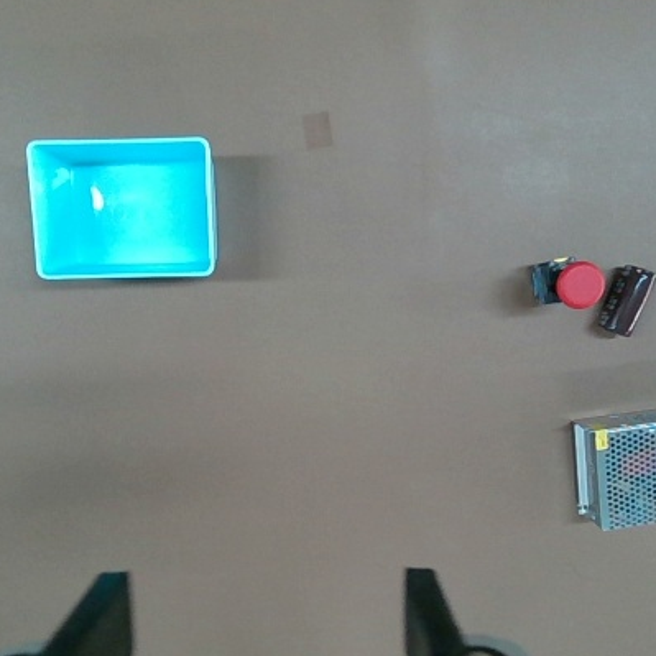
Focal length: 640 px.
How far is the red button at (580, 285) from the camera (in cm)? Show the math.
Actual span ≈ 4.1 cm
Edges: (556, 285), (605, 285)
Apparent span = 605 − 556 = 49 px
Distance = focal length × actual span / apparent span = 640 × 4.1 / 49 = 53.6 cm
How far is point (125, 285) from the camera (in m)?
0.582
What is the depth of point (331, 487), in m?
0.618
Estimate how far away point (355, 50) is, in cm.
55.1
